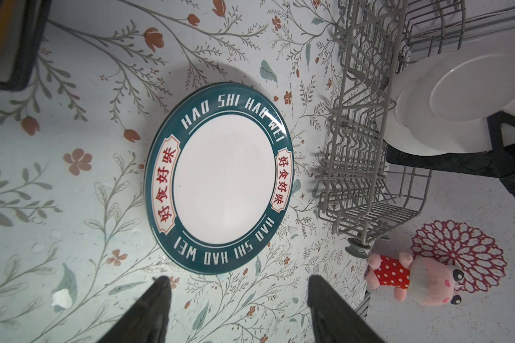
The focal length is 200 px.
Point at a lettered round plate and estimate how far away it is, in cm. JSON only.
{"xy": [220, 163], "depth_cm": 19.7}
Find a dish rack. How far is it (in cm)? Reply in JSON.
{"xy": [374, 38], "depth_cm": 35.6}
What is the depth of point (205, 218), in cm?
19.4
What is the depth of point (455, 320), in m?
0.513
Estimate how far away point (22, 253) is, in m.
0.127
